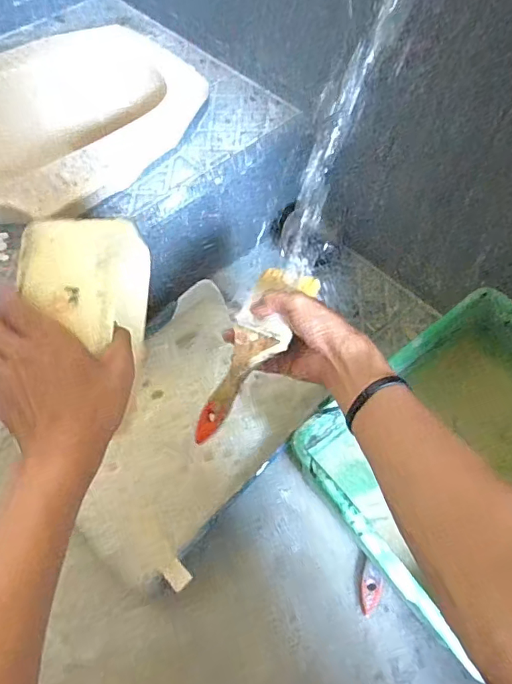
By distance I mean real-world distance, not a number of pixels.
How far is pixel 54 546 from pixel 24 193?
51.7 centimetres

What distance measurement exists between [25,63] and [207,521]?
0.778 m

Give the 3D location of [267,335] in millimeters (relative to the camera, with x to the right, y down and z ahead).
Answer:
(13, -8, 531)

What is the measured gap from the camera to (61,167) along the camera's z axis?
0.668 meters

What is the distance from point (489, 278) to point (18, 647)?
2.275 feet

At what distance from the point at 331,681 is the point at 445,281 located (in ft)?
1.874

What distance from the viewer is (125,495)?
2.035ft

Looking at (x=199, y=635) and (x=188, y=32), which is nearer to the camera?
(x=199, y=635)

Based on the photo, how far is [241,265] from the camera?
87.3 centimetres

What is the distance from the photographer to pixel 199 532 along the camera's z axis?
61.2 cm

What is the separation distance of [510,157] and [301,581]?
0.581 metres

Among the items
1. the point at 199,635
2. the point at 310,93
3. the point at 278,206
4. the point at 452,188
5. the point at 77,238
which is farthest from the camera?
the point at 278,206

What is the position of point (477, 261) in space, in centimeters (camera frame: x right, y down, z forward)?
(32.0, -11.6, 71.0)

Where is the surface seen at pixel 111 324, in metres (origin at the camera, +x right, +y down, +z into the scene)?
(-0.120, -0.015, 0.411)

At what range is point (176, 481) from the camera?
631mm

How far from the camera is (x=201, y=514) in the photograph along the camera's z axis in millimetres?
620

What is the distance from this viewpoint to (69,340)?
382 millimetres

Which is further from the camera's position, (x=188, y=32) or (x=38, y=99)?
(x=188, y=32)

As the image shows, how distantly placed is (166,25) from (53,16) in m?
0.237

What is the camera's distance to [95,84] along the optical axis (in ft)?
2.766

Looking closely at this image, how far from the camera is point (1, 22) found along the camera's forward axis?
3.040 feet

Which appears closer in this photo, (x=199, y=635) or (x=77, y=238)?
(x=77, y=238)

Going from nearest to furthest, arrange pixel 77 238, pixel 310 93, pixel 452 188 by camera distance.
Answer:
pixel 77 238 → pixel 452 188 → pixel 310 93
